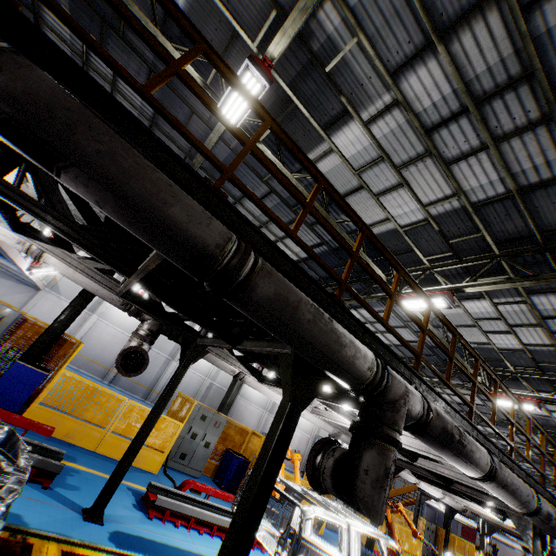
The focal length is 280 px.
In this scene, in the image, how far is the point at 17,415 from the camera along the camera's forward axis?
5.67 meters

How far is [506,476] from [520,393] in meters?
10.00

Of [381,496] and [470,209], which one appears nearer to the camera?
[381,496]

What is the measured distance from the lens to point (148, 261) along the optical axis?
9.84ft

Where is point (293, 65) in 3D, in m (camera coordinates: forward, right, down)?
(6.22, 0.34, -4.75)

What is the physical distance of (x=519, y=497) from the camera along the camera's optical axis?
4.61 meters

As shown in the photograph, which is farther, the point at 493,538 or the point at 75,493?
the point at 493,538

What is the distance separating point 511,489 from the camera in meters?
4.45

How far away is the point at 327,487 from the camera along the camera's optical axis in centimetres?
307

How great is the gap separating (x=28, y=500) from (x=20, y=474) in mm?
2248

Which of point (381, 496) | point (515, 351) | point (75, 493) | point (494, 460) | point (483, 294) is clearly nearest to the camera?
point (381, 496)

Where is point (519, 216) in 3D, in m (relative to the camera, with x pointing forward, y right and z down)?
(6.79, 5.89, -1.50)

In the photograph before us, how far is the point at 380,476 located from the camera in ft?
9.13

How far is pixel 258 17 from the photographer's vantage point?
577 centimetres

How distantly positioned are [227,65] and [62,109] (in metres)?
2.08

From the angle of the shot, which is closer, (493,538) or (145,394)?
(145,394)

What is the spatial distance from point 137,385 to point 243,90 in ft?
88.7

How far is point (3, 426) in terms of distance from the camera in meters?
3.64

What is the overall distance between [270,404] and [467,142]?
102ft

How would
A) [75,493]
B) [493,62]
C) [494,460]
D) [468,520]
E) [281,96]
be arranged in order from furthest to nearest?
1. [468,520]
2. [281,96]
3. [75,493]
4. [493,62]
5. [494,460]

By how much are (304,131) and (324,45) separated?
6.34ft

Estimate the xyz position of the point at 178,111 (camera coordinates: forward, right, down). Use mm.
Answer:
(8648, -3095, -5176)

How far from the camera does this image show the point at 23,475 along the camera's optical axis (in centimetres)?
312
